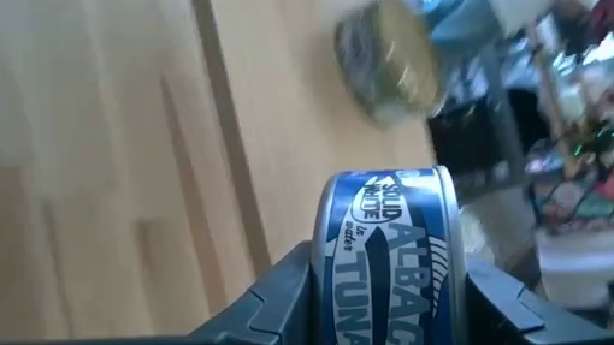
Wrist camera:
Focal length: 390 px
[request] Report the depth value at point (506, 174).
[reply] 288.5 centimetres
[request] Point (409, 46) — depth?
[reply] 24.9 centimetres
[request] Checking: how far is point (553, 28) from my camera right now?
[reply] 291.2 centimetres
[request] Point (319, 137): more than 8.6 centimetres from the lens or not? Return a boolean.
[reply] true
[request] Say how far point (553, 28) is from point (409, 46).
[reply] 340.3 centimetres
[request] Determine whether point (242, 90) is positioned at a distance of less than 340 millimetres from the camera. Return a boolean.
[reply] true
